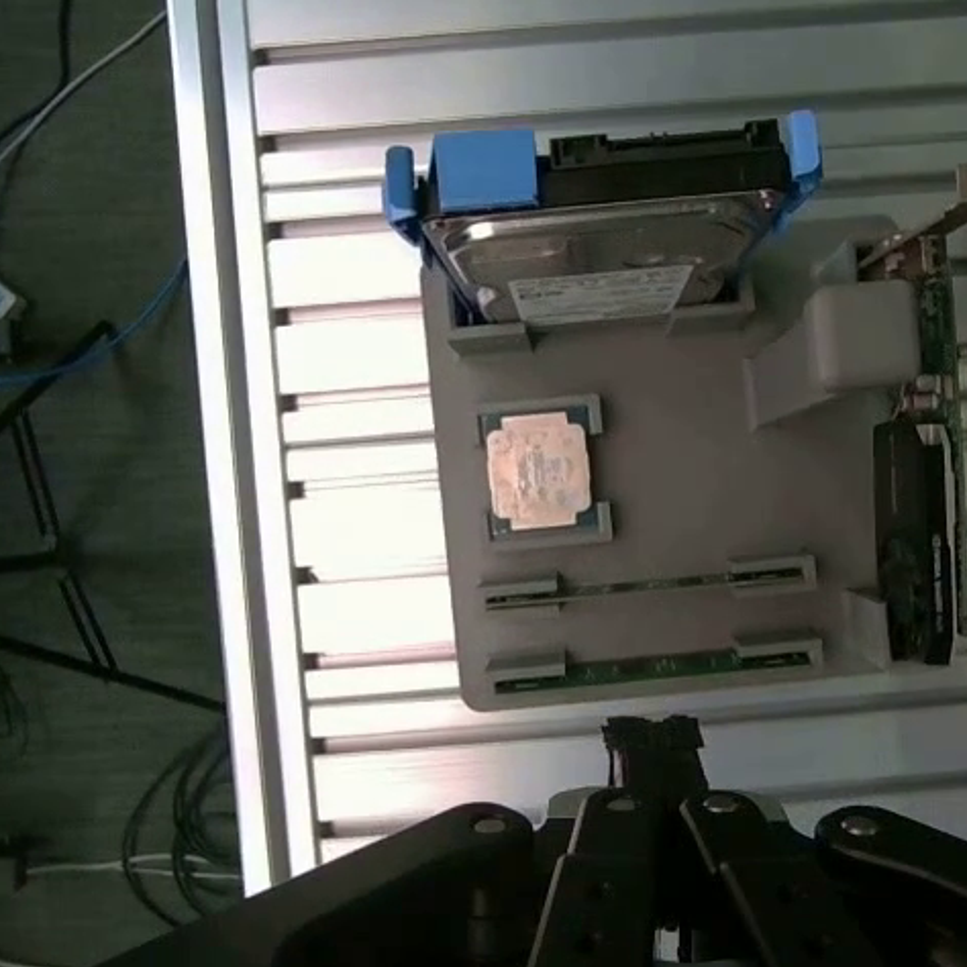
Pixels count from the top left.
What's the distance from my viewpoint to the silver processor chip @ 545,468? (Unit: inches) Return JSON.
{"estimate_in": 13.7}
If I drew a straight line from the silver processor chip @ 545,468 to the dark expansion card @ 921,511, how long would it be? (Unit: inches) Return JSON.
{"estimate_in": 6.0}
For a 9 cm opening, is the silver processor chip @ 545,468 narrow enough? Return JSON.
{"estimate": true}
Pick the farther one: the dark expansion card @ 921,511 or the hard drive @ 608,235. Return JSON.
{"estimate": "dark expansion card"}
